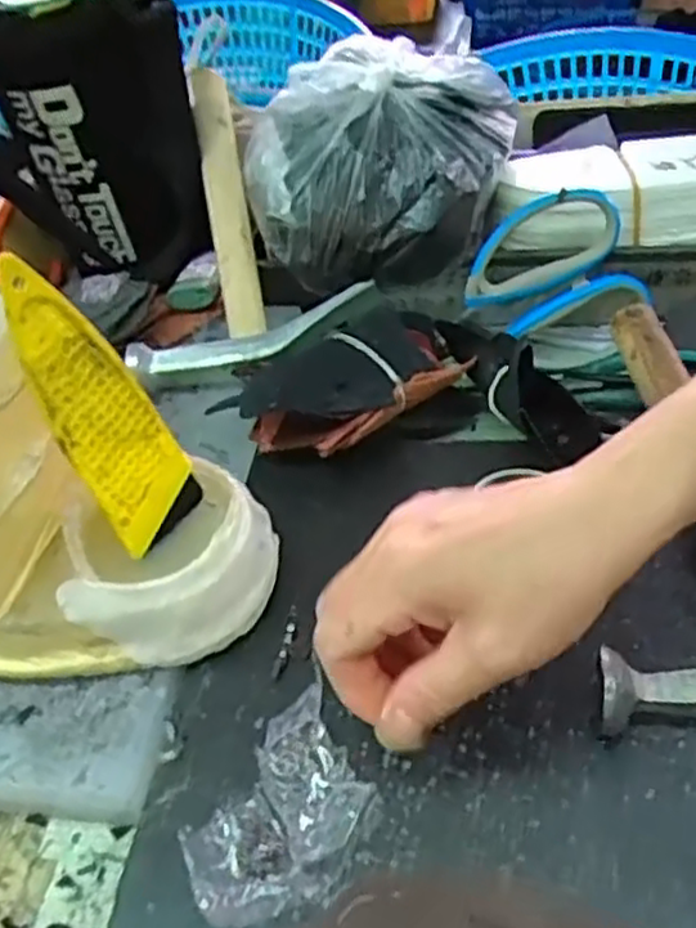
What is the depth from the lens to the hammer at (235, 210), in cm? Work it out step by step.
Edge pixels: (194, 69), (368, 306)
Physical size across the line of sight ≈ 18.0 cm
Size in pixels = √((368 - 194)² + (306 - 69)²) = 294 px
Focal length ≈ 850 px
Distance = focal length × physical size / size in pixels = 850 × 18.0 / 294 = 52.0 cm
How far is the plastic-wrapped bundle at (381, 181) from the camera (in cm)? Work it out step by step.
Edge pixels: (244, 155), (509, 155)
Physical size across the line of sight ≈ 15.1 cm
Size in pixels = 509 - 244 = 265 px
Distance = focal length × physical size / size in pixels = 850 × 15.1 / 265 = 48.4 cm
